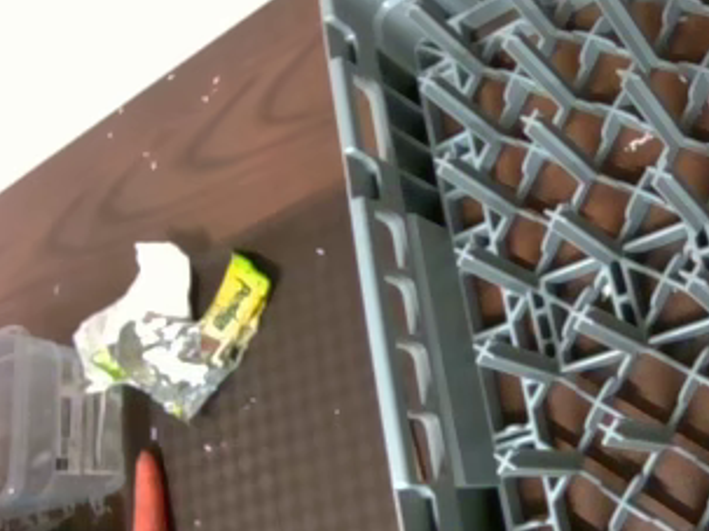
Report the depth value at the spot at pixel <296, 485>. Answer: 53.1 centimeters
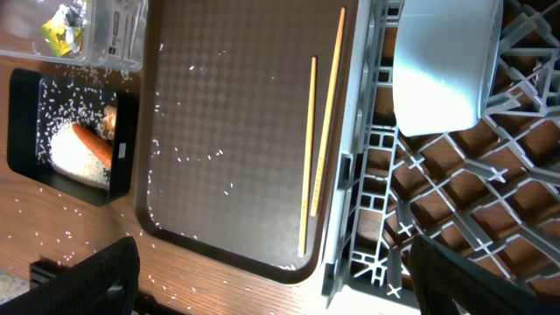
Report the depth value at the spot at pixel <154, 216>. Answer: 44.4 centimeters
